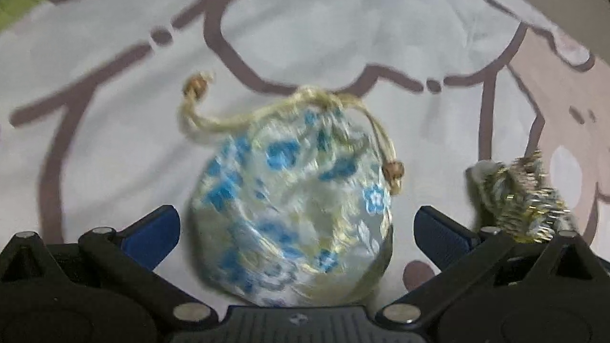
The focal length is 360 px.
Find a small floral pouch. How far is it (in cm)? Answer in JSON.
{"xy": [291, 205], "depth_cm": 13.5}
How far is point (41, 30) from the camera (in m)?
0.172
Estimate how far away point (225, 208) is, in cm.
12.5
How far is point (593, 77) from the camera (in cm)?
32.3
